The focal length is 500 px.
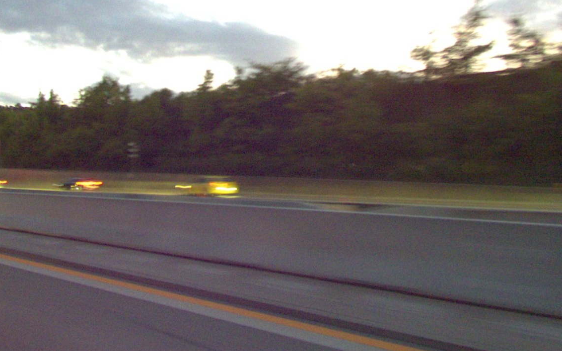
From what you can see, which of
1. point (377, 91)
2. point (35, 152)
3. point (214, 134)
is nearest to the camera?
point (377, 91)

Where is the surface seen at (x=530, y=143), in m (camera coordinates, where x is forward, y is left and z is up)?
(33.03, -15.05, 1.96)

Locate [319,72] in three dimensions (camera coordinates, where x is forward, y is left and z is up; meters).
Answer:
(47.60, -3.50, 9.49)

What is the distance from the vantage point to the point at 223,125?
50.9 meters

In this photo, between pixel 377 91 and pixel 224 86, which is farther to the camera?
pixel 224 86

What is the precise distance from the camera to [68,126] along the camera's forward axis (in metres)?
72.6

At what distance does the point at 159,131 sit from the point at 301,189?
952 inches

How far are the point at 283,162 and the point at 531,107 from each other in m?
17.8

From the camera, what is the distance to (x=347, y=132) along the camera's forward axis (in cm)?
3898

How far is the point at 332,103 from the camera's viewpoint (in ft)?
156

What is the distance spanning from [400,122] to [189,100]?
2575 cm

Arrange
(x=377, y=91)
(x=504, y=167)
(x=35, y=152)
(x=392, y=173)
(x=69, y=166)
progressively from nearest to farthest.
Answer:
(x=504, y=167) → (x=392, y=173) → (x=377, y=91) → (x=69, y=166) → (x=35, y=152)

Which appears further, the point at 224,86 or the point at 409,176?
the point at 224,86

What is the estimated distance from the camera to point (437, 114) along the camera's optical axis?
3809cm

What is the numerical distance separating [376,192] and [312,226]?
92.6 feet

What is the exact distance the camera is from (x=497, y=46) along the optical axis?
44251 mm

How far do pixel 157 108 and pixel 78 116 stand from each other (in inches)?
962

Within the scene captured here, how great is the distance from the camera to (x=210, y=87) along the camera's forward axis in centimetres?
5773

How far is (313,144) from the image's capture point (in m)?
41.4

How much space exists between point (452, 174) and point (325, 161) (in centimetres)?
1005

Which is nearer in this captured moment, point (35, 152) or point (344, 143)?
point (344, 143)

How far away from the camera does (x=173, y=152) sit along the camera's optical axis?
51004mm

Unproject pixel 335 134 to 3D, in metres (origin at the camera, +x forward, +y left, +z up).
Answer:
(41.05, -4.26, 3.26)
